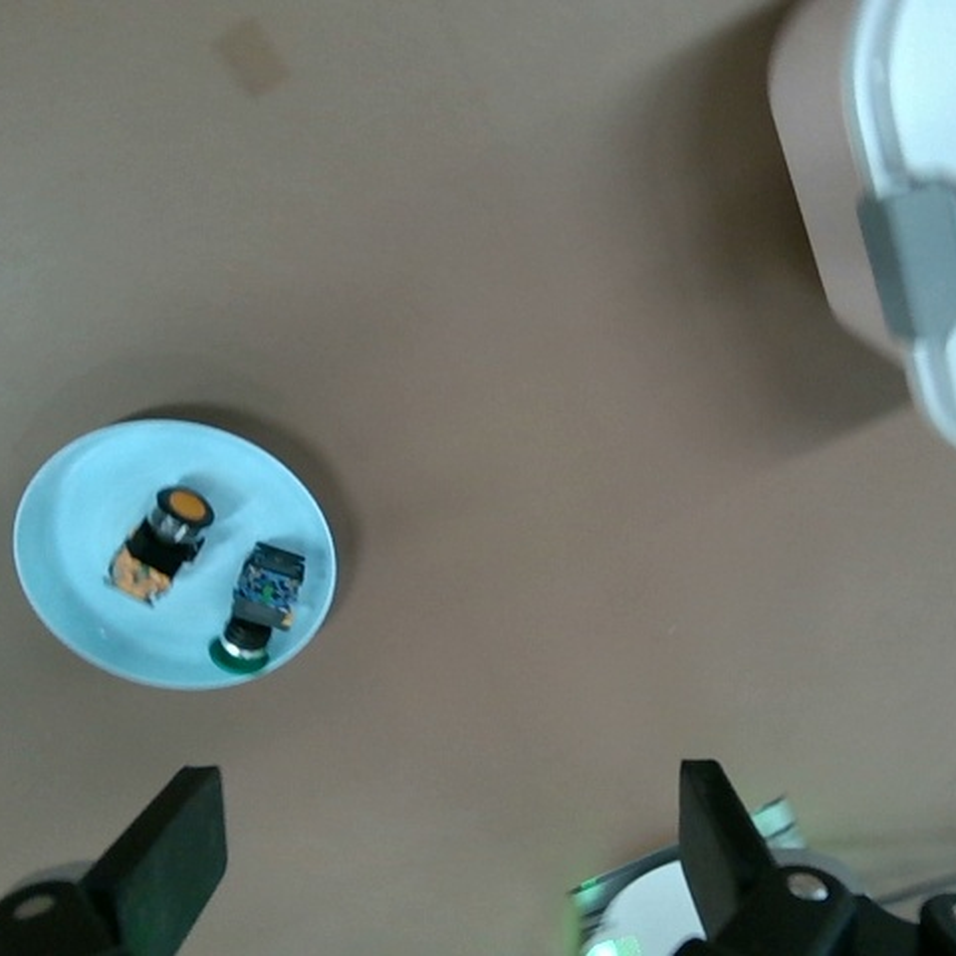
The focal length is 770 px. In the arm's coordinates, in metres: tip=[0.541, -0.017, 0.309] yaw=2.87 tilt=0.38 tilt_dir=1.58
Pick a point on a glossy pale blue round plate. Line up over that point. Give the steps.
Glossy pale blue round plate: at (94, 488)
Going straight down, the gripper lands at: (424, 357)
Gap right in the picture: about -0.201 m
Gap up in the picture: about -0.067 m
Picture right, in the arm's axes = (cos(yaw), sin(yaw)) = (cos(2.87), sin(2.87)) = (-0.963, 0.268)
Picture up, in the arm's axes = (-sin(yaw), cos(yaw)) = (-0.268, -0.963)
Move = gap right * picture right + gap up * picture up = -0.201 * (-0.963, 0.268) + (-0.067) * (-0.268, -0.963) = (0.212, 0.011) m
Target = tip + move = (0.541, -0.017) + (0.212, 0.011) = (0.753, -0.006) m
Length of the move = sqrt(0.212^2 + 0.011^2) = 0.212 m
Already lined up (within 0.02 m)? 0.212 >= 0.02, so no
